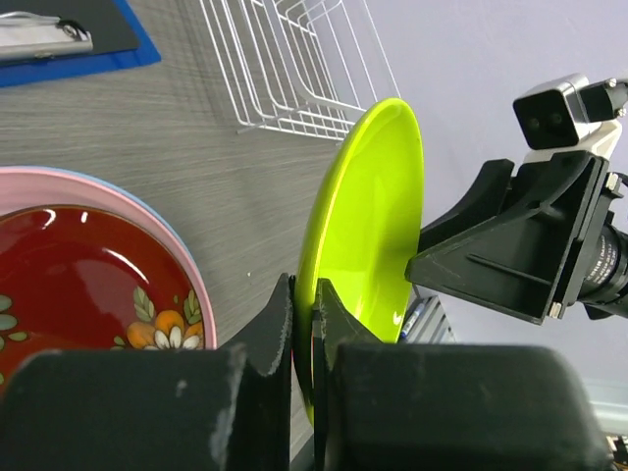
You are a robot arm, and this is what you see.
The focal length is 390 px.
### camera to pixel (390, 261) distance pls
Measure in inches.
9.1 inches.

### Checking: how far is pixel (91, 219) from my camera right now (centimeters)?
25.0 centimeters.

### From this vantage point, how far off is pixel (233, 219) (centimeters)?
39.3 centimeters.

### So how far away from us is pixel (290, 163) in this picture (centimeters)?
51.2 centimeters.

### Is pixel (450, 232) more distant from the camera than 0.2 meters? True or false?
True.

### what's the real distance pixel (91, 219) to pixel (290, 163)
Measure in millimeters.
298 millimeters.

